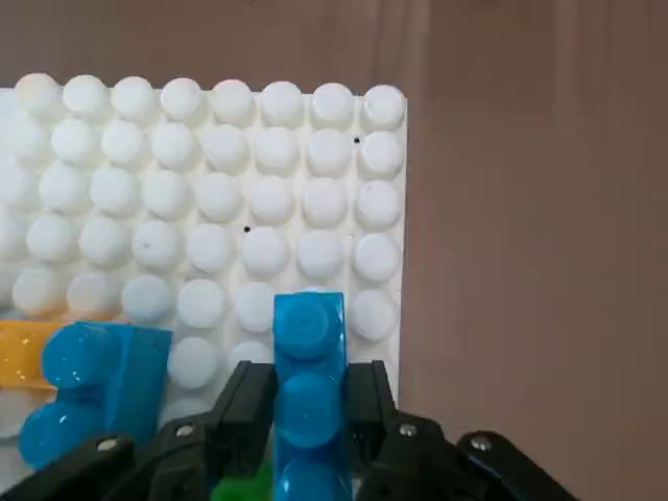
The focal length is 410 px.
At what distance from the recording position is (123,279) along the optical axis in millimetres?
232

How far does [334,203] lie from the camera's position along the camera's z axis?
232mm

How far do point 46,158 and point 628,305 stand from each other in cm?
37.3

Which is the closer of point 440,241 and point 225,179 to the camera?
point 225,179

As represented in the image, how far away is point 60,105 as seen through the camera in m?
0.26

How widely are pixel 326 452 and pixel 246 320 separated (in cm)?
10.1

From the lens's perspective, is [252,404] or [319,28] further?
[319,28]

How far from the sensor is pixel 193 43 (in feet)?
0.98

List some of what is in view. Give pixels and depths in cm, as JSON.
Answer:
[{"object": "blue block", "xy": [307, 382], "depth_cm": 12.9}, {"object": "white baseplate", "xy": [261, 177], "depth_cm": 23.6}]

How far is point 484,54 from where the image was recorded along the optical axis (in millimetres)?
292

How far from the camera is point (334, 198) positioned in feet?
0.76

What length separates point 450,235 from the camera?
261 millimetres

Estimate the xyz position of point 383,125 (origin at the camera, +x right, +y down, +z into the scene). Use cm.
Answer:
(2.8, -7.8, 24.2)

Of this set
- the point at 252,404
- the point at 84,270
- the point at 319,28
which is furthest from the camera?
the point at 319,28

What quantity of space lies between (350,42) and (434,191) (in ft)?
0.43

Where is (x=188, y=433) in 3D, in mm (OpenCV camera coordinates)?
(-38, 45, 101)

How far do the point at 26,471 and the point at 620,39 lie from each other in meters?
0.46

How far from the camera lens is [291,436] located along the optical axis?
4.88 inches
